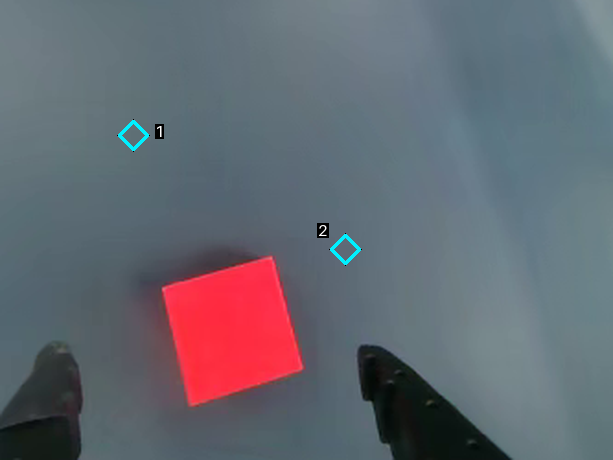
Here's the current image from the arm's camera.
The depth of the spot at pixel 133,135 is 17.5 cm.
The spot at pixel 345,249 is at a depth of 18.3 cm.
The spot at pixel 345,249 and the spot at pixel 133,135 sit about 9.6 cm from each other.
